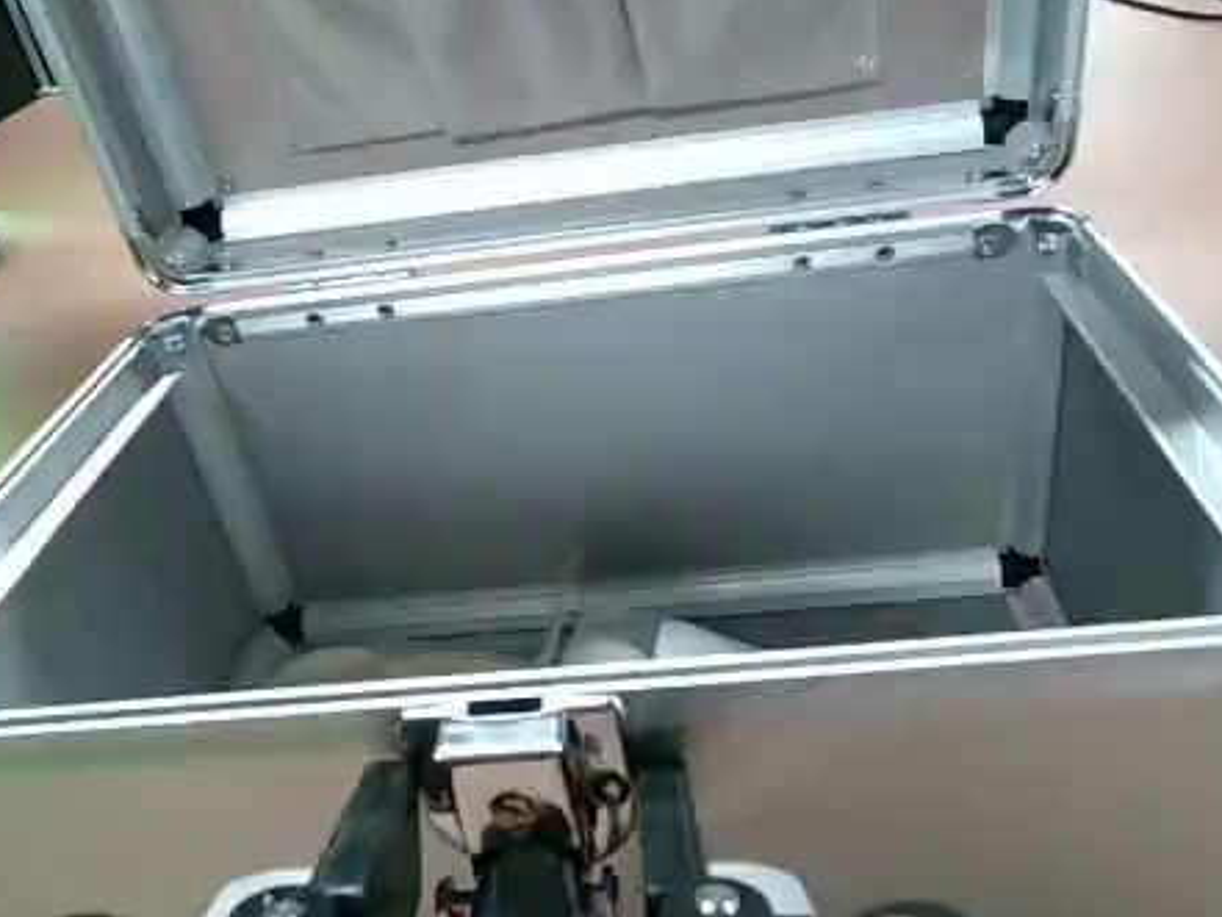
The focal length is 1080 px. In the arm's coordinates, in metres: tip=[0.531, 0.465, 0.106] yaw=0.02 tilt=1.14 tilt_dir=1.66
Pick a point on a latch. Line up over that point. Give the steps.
Latch: pixel (530, 893)
Spot straight below the gripper: (529, 812)
Gap right in the picture ≈ 0.001 m
Gap up in the picture ≈ -0.013 m
Picture right, in the arm's axes = (cos(yaw), sin(yaw)) = (cos(0.02), sin(0.02)) = (1.000, 0.020)
Picture up, in the arm's axes = (-sin(yaw), cos(yaw)) = (-0.020, 1.000)
Move = gap right × picture right + gap up × picture up = 0.001 × (1.000, 0.020) + (-0.013) × (-0.020, 1.000) = (0.001, -0.013) m
Target = tip + move = (0.531, 0.465) + (0.001, -0.013) = (0.532, 0.452) m
Length of the move = √(0.001² + (-0.013)²) = 0.013 m
Lined up before the move (within 0.02 m)? 0.013 < 0.02, so yes
